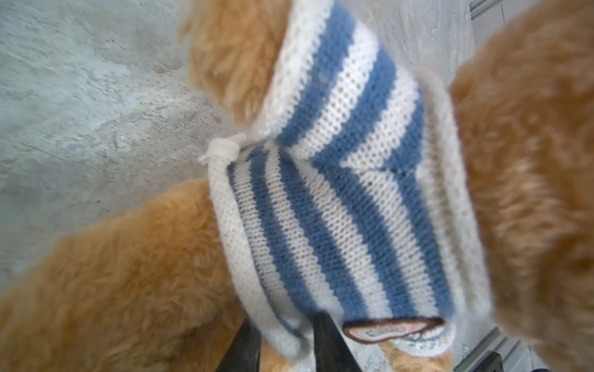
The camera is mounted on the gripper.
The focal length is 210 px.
**Question:** Must the end effector translate rightward to align with the small knitted blue-and-white striped shirt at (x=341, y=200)? (yes/no)
**Answer:** yes

**Question:** Give the depth of the small knitted blue-and-white striped shirt relative to the camera. No need to be exact.
**Answer:** about 66 millimeters

**Question:** Along the gripper's own up/down axis, how far is the small knitted blue-and-white striped shirt from the gripper's pointing line? No need to be exact.
**Answer:** up 57 millimeters

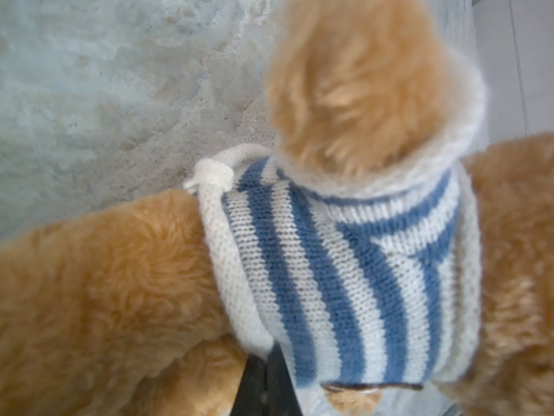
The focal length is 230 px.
**Question:** Must the end effector translate rightward to align with the teddy bear? (yes/no)
**Answer:** yes

**Question:** Give the depth of the teddy bear relative to the camera. No need to be exact.
**Answer:** about 69 millimeters

**Question:** Along the gripper's own up/down axis, how far is the teddy bear from the gripper's pointing line? No need to be exact.
**Answer:** up 46 millimeters

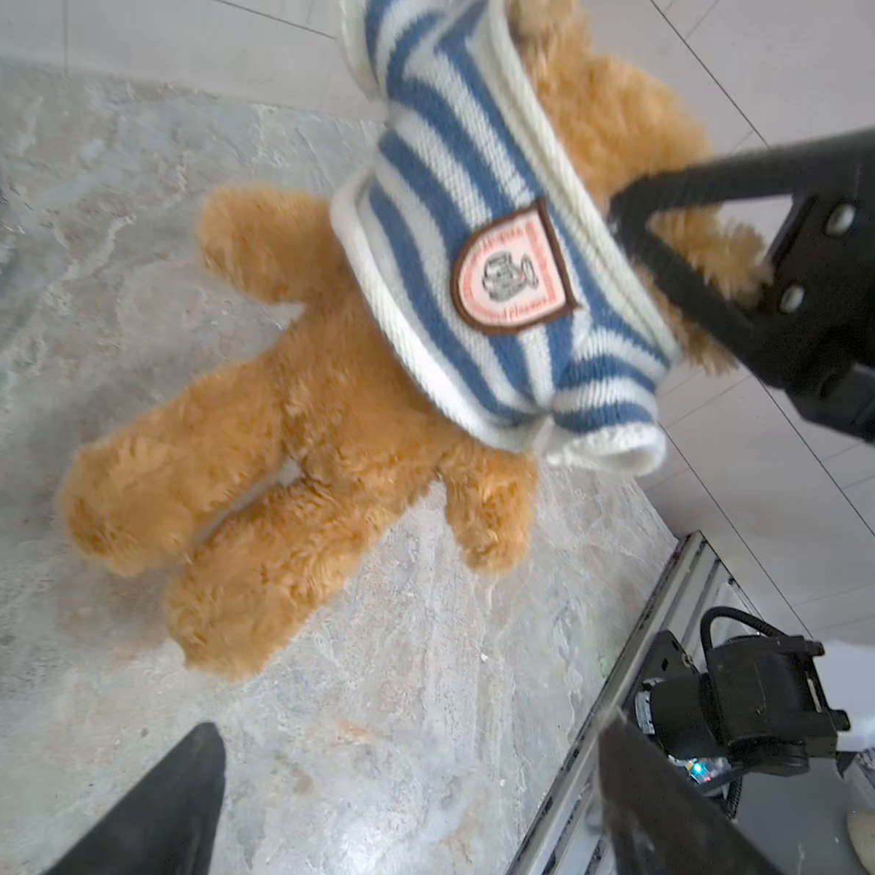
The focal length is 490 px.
**Question:** Must the end effector translate rightward to align with the striped shirt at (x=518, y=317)? (yes/no)
**Answer:** yes

**Question:** Give the depth of the striped shirt relative to the camera. No need to be exact.
**Answer:** about 154 millimeters

**Question:** Along the gripper's own up/down axis, how far is the striped shirt from the gripper's pointing line? No need to be exact.
**Answer:** up 58 millimeters

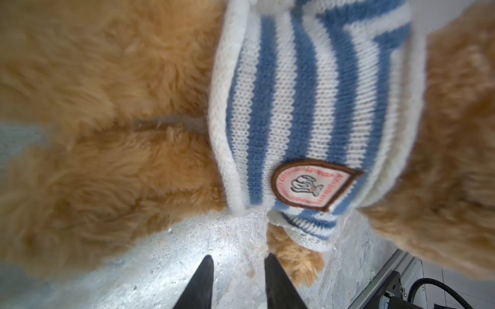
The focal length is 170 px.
**Question:** Must the end effector translate rightward to align with the small knitted blue-and-white striped shirt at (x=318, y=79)? (yes/no)
**Answer:** yes

**Question:** Give the depth of the small knitted blue-and-white striped shirt relative to the camera. No need to be exact.
**Answer:** about 62 millimeters

**Question:** Along the gripper's own up/down axis, how far is the teddy bear at (x=150, y=84) from the gripper's pointing line? No need to be exact.
**Answer:** up 83 millimeters

